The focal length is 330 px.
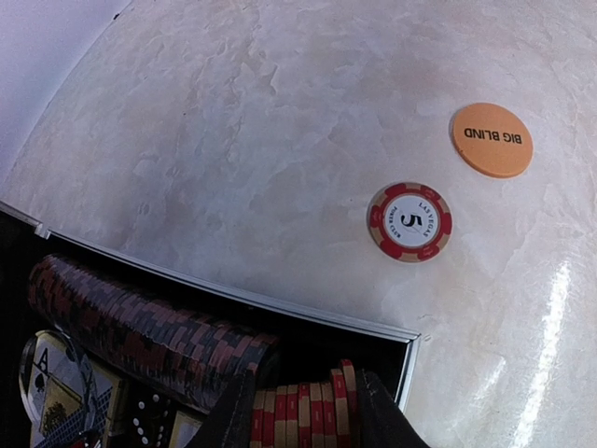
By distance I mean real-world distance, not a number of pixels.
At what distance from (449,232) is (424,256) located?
0.017 metres

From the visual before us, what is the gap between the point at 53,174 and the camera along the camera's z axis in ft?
0.731

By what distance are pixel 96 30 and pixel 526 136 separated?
47.2cm

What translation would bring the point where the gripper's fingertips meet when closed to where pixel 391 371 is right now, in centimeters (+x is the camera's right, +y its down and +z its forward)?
(3.0, -0.1, 0.7)

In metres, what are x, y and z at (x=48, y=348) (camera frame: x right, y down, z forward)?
(-0.133, 0.066, 0.130)

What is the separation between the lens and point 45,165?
0.231 metres

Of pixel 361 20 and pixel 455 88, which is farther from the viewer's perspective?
pixel 361 20

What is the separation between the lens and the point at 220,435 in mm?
61

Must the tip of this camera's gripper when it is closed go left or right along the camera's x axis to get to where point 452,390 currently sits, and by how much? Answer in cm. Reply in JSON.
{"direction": "right", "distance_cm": 6.5}

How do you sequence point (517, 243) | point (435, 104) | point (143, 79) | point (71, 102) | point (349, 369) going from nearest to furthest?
1. point (349, 369)
2. point (517, 243)
3. point (435, 104)
4. point (143, 79)
5. point (71, 102)

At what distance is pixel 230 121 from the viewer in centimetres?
19.6

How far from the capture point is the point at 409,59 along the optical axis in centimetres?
18.7

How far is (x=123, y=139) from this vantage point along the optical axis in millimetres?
214

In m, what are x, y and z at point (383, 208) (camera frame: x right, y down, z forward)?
(0.040, -0.008, 0.155)

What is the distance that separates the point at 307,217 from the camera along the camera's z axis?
0.163m

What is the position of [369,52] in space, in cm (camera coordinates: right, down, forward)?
(4.7, -11.4, 19.5)

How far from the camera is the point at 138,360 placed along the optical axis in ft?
0.357

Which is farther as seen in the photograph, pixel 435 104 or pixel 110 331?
pixel 435 104

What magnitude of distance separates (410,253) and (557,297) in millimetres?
80

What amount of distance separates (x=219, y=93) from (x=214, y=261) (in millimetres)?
117

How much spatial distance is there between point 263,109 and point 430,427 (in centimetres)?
19.3

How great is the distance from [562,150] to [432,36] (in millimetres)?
116

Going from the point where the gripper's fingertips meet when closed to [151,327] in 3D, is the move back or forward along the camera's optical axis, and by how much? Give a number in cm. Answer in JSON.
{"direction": "forward", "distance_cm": 1.9}

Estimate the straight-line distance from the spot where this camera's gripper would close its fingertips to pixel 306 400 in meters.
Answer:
0.012

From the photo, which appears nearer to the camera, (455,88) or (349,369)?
(349,369)

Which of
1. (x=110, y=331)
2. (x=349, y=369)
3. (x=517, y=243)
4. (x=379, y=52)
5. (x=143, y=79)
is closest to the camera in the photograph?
(x=349, y=369)

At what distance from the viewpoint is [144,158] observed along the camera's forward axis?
0.201m
